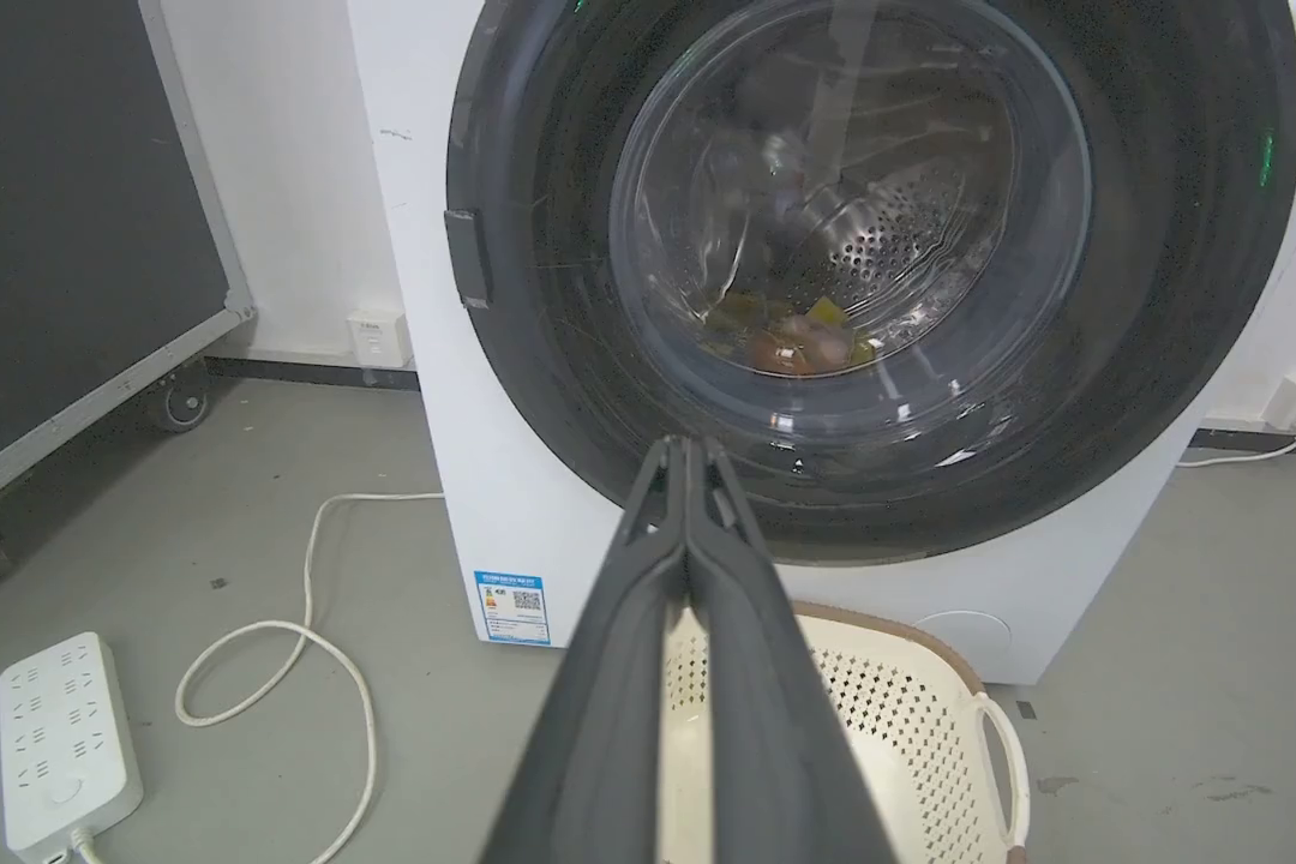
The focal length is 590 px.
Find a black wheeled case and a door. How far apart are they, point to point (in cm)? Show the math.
Black wheeled case: at (64, 228), depth ≈ 72.4 cm
Door: at (1143, 396), depth ≈ 38.2 cm
Difference in the image plane ≈ 114.6 cm
Depth difference = 72.4 - 38.2 = 34.2 cm
Distance = sqrt(difference in the image plane^2 + depth difference^2) = sqrt(114.6^2 + 34.2^2) = 119.6 cm
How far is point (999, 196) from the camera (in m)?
0.395
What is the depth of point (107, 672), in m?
0.604
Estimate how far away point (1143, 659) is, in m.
0.696
